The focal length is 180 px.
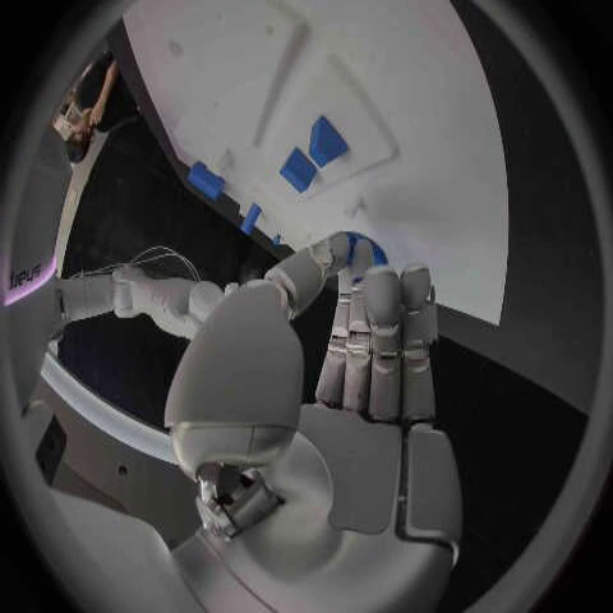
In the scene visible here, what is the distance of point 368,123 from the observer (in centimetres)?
6.6

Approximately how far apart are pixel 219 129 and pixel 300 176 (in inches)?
4.05

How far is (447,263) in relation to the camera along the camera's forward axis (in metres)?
0.11

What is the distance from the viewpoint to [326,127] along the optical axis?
75 mm

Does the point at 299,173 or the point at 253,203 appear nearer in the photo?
the point at 299,173

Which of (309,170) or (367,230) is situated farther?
(367,230)

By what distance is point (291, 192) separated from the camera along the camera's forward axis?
17.0 centimetres

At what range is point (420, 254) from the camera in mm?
130

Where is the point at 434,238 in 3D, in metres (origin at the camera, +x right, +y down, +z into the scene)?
(0.093, -0.040, 0.105)

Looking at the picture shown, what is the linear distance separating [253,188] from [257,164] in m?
0.06

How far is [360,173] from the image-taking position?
0.10m

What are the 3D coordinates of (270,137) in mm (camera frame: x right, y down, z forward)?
(-32, -109, 112)

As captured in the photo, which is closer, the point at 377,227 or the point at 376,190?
the point at 376,190

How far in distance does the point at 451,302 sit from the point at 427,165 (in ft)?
0.44

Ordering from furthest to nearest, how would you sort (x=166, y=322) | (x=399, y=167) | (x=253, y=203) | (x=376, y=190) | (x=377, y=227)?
(x=166, y=322) → (x=253, y=203) → (x=377, y=227) → (x=376, y=190) → (x=399, y=167)

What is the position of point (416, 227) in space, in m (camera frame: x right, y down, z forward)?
(0.080, -0.047, 0.110)

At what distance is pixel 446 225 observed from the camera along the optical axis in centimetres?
8.9

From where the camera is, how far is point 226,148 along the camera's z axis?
151 millimetres

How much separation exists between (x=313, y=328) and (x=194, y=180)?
82.3 cm

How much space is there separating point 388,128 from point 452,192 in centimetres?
4.5

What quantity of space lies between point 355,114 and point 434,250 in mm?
101

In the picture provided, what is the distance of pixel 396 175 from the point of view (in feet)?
0.28

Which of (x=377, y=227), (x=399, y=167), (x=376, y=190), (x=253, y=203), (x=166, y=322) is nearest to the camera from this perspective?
(x=399, y=167)
